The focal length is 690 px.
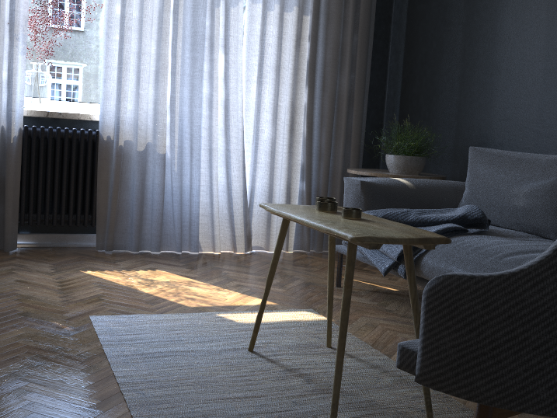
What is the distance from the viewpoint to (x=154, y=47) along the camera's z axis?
13.8ft

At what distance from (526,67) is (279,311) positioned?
75.1 inches

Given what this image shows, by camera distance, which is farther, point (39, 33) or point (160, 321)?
point (39, 33)

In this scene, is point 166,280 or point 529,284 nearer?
point 529,284

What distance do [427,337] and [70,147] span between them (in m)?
3.40

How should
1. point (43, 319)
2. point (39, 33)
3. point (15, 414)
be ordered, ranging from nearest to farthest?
point (15, 414) < point (43, 319) < point (39, 33)

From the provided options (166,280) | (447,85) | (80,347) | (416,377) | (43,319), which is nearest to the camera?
(416,377)

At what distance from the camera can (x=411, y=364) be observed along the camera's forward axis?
4.45ft

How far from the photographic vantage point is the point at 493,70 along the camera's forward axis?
3954 mm

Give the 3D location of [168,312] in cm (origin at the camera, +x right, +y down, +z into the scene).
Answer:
(-47, 44, 297)

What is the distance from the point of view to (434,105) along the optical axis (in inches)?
176

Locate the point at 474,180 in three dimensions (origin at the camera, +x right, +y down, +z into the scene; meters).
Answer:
(0.99, -0.14, 3.49)

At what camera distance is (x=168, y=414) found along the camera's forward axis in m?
1.93

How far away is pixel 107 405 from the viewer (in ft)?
6.46

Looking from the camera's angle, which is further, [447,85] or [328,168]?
[328,168]

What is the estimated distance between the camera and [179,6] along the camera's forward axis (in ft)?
13.7

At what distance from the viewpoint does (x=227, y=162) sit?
173 inches

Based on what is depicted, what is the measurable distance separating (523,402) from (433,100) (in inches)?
138

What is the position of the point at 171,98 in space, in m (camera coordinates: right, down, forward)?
(-0.66, -0.68, 4.23)

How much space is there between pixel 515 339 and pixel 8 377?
157 cm

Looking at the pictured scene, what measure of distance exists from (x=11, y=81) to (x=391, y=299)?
244 cm

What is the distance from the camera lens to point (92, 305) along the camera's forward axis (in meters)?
2.99

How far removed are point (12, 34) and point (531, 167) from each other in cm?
287
